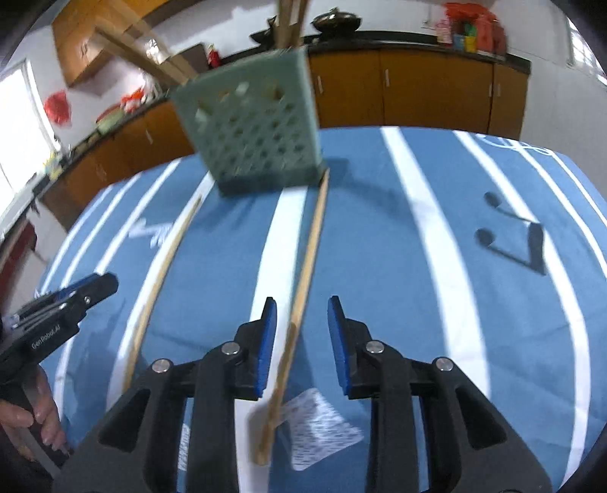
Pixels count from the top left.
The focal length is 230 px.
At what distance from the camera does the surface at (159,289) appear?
187mm
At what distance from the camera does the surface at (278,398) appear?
115mm
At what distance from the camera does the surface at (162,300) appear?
178mm
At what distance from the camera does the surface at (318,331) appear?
141mm
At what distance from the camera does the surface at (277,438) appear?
99mm
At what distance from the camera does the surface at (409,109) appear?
1109mm
